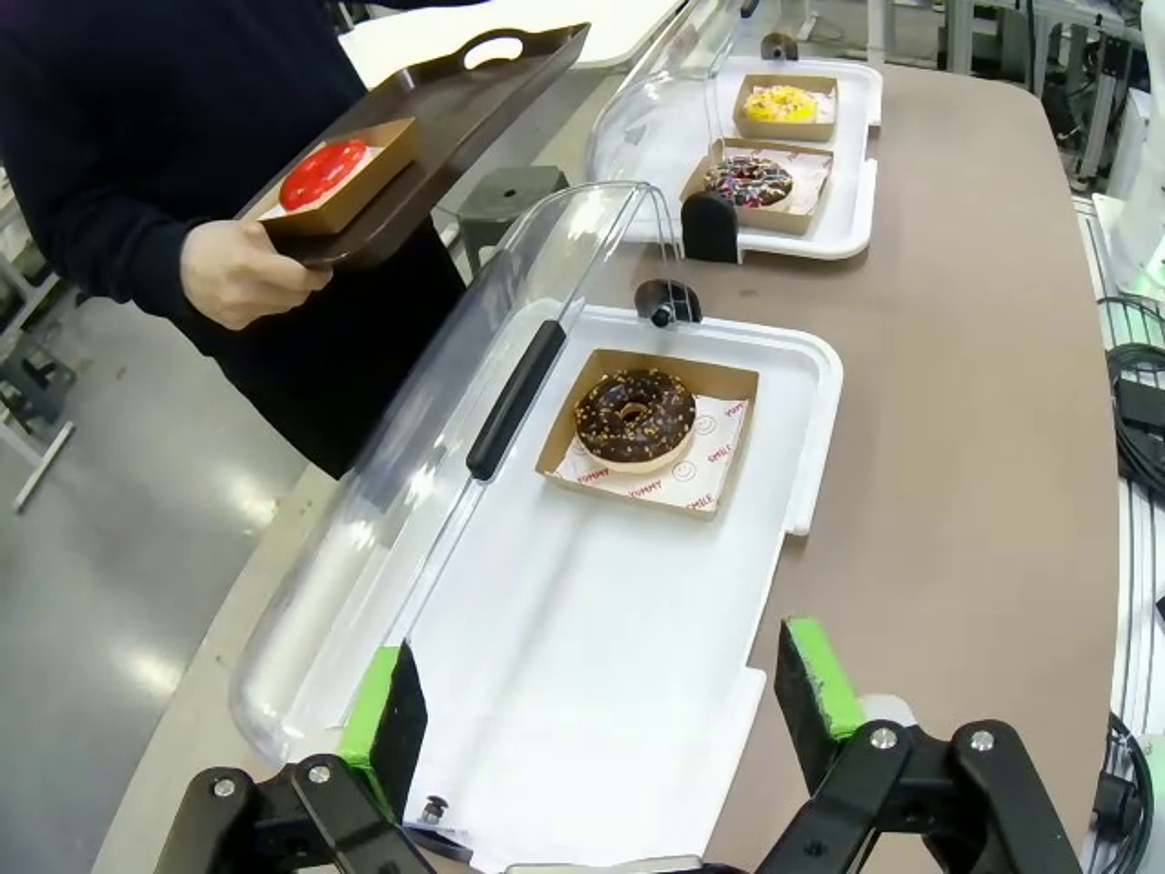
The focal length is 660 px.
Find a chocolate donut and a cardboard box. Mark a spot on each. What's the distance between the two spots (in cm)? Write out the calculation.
Chocolate donut: at (632, 419), depth ≈ 49.0 cm
Cardboard box: at (714, 381), depth ≈ 51.4 cm
Gap in the image plane ≈ 7.4 cm
Depth gap = 51.4 - 49.0 = 2.4 cm
Total distance = √(gap in the image plane² + depth gap²) = √(7.4² + 2.4²) = 7.8 cm
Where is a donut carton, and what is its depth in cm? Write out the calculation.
Pixel: (694, 483)
Edge pixels: (560, 409), (745, 448)
Size in pixels = √((745 - 560)² + (448 - 409)²) = 189 px
Physical size ≈ 15.0 cm
Depth = focal length · physical size / size in pixels = 660 · 15.0 / 189 = 52.4 cm
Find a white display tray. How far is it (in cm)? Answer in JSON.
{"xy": [579, 627], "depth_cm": 43.9}
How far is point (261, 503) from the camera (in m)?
1.84
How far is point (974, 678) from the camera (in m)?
0.36
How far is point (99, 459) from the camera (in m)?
2.18
